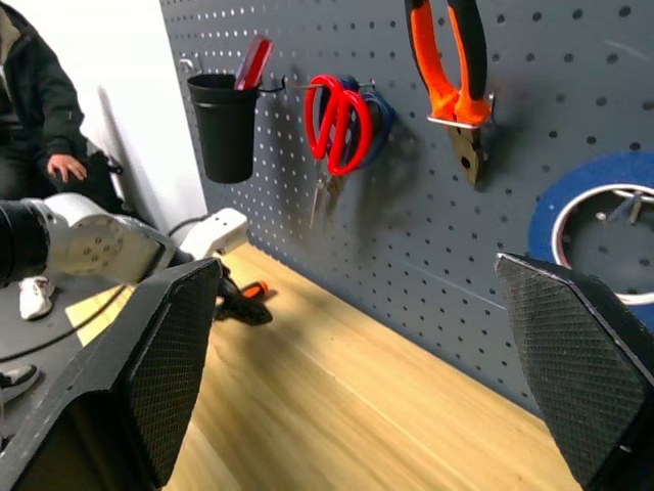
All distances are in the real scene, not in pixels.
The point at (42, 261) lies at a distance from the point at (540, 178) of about 14.9in.
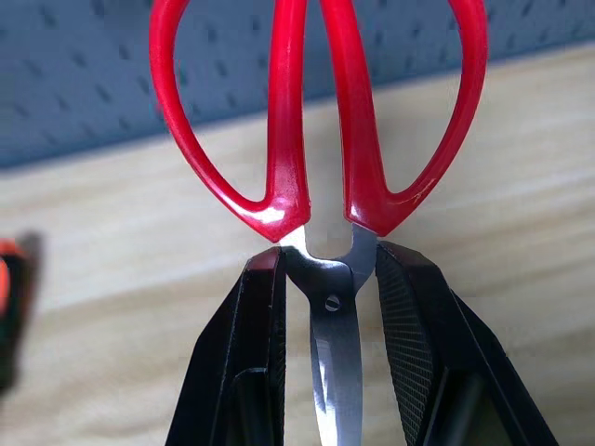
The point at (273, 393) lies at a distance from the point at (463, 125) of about 3.3in.
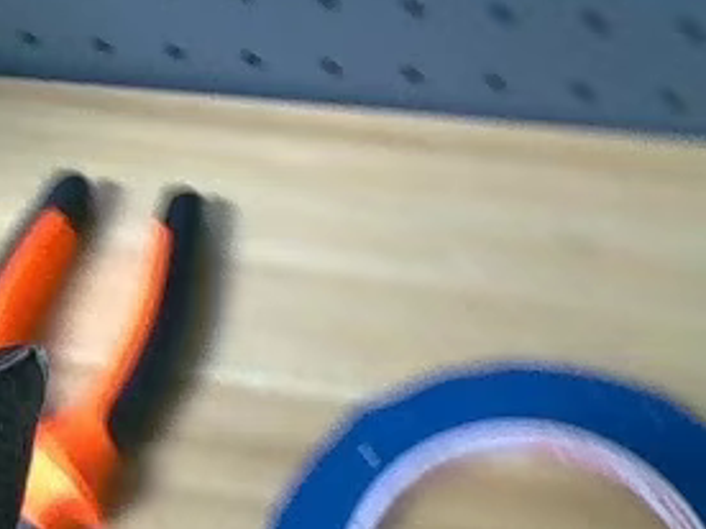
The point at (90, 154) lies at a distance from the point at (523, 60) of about 5.2in.
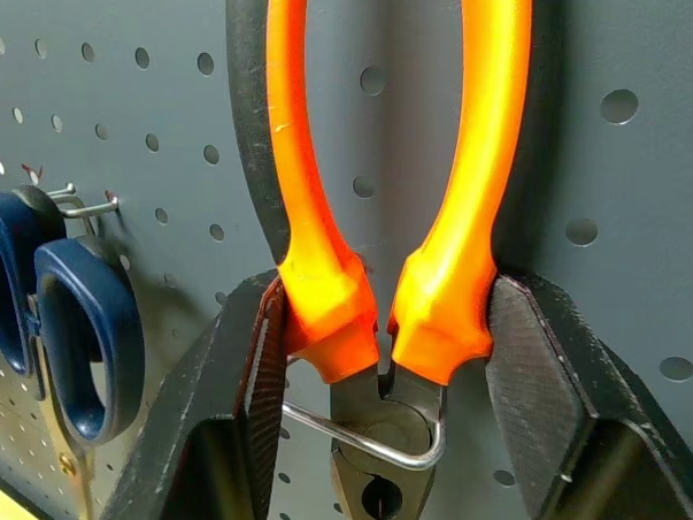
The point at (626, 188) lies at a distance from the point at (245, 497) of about 3.4in.
